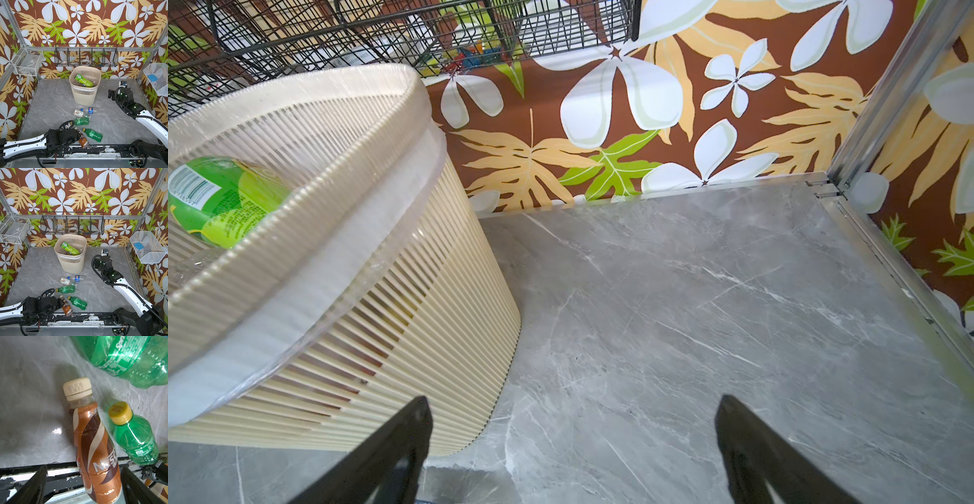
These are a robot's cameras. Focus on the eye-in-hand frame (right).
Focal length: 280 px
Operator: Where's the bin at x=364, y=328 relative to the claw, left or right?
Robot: left
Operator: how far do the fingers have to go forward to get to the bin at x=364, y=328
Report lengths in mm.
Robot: 68 mm
